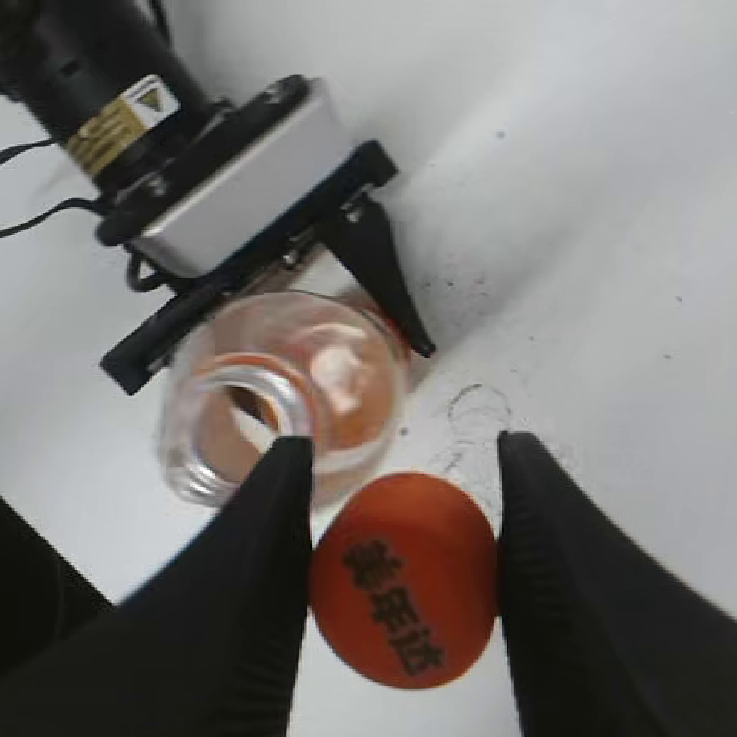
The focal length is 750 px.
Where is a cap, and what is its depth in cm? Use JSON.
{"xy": [404, 578], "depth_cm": 10.4}
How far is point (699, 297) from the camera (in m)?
0.36
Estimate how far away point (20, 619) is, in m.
0.48
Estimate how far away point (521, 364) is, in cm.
36.8
